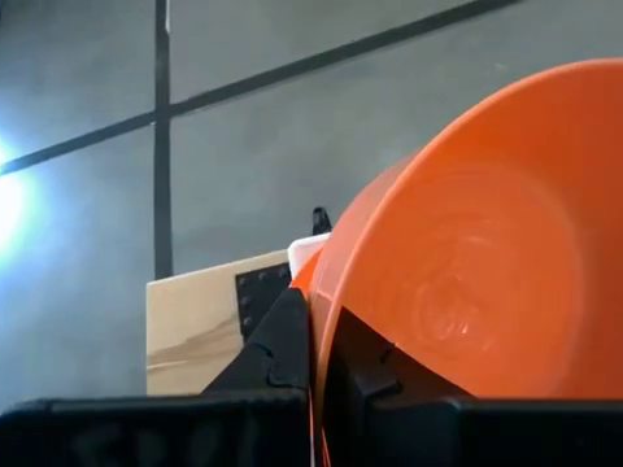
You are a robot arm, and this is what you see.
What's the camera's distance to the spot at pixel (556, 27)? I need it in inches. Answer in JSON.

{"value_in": 58.9}

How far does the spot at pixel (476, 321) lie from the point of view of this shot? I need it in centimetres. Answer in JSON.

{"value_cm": 13.7}

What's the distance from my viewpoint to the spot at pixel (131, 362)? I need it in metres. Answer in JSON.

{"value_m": 1.372}

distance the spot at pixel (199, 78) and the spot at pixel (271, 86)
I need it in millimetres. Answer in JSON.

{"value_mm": 362}

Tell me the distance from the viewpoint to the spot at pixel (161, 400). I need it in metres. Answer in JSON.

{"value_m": 0.035}

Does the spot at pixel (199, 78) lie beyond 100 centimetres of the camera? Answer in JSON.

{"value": true}

